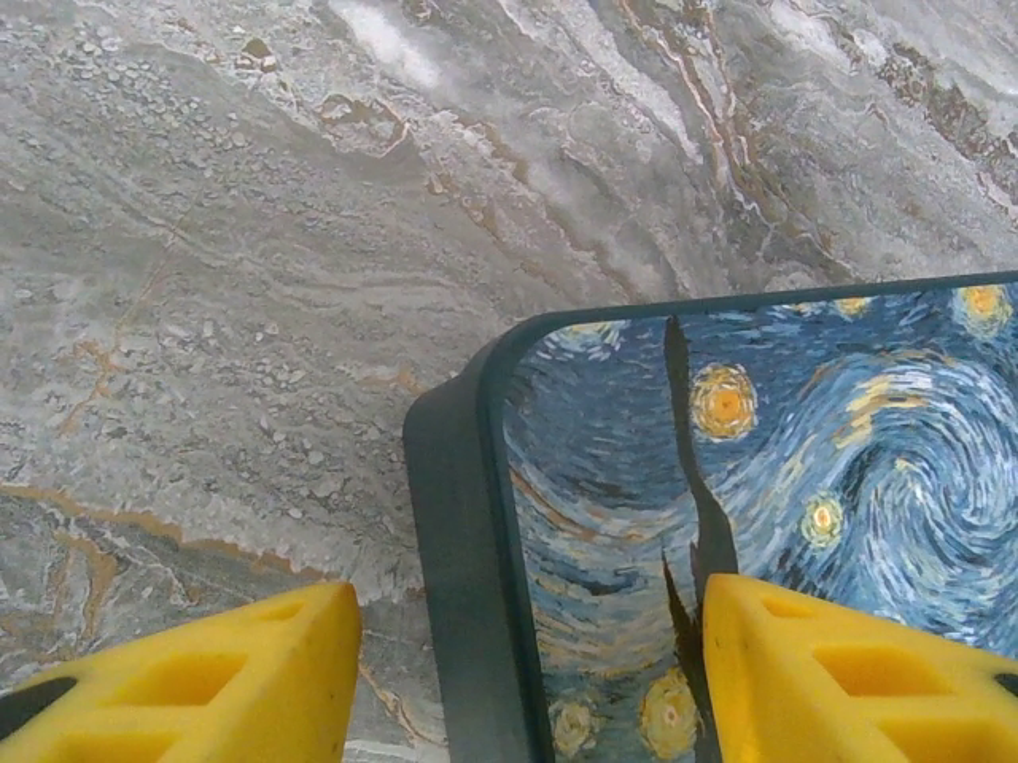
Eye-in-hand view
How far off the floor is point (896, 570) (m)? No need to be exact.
0.07 meters
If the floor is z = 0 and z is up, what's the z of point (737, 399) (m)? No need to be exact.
0.08 meters
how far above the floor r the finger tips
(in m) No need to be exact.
0.07 meters
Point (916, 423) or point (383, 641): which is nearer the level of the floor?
point (383, 641)
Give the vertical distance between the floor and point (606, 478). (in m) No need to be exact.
0.07 meters
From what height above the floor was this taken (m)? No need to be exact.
0.16 meters
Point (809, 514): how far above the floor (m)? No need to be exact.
0.07 meters
